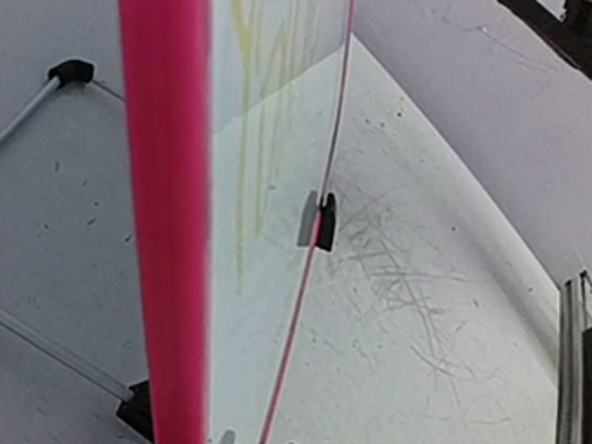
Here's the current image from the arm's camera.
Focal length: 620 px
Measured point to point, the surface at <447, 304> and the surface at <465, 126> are 30.9 centimetres apart.
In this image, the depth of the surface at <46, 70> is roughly 28.3 centimetres.
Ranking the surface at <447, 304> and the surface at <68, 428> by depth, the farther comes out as the surface at <447, 304>.
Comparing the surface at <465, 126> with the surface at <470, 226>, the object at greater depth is the surface at <465, 126>.
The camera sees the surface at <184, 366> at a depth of 6.2 centimetres.
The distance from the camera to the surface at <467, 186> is 64.2 centimetres.
